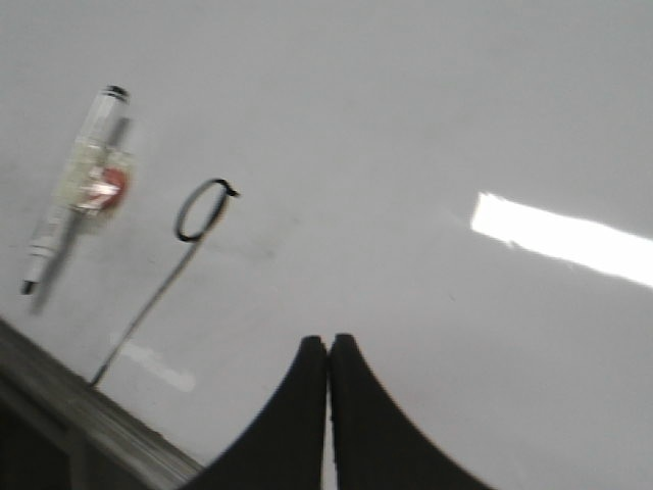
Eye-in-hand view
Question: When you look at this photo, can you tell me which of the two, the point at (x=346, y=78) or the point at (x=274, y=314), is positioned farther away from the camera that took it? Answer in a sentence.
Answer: The farther one is the point at (x=346, y=78).

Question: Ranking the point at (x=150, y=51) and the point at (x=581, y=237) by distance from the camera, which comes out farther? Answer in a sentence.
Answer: I think the point at (x=150, y=51).

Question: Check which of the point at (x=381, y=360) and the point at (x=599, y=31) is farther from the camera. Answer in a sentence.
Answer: It's the point at (x=599, y=31).

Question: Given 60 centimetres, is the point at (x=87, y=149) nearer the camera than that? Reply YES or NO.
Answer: YES.

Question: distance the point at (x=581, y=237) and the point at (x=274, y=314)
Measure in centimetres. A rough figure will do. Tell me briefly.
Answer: Straight line: 15 centimetres.

